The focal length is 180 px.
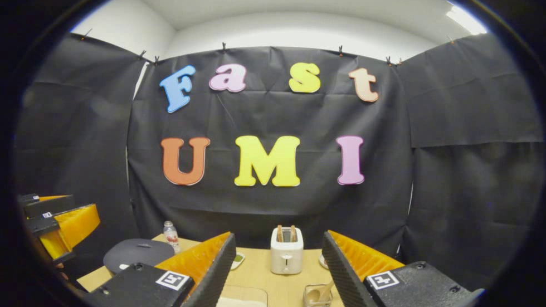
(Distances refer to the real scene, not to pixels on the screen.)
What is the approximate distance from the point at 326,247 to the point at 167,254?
1.582ft

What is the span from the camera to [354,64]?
111.7 cm

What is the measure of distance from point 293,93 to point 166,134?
82.2 centimetres

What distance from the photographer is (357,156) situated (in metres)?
0.972

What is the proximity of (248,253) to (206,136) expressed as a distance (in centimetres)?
74.5

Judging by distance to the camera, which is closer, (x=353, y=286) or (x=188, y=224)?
(x=353, y=286)

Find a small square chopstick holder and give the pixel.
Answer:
(316, 306)

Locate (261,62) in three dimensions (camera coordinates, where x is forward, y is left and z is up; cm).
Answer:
(107.8, 8.4, 70.5)

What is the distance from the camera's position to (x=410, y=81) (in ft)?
3.100

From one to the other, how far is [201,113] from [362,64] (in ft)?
4.057

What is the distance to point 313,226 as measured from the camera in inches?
36.25

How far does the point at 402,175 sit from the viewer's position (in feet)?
2.991

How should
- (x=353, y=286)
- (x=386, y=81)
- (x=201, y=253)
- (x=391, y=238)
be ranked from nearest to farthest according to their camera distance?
(x=353, y=286)
(x=201, y=253)
(x=391, y=238)
(x=386, y=81)

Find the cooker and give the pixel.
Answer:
(138,254)

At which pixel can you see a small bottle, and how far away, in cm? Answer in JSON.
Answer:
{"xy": [171, 235], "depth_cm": 62.7}

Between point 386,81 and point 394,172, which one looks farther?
point 386,81

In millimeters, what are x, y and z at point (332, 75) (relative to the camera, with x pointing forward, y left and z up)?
(1097, -407, 625)

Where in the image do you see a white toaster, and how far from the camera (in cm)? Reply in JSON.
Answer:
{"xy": [287, 252], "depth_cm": 55.7}

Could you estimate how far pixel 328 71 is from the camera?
3.611 feet

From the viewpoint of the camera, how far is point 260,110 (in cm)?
103.7

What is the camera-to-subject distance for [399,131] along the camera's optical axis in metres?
0.973
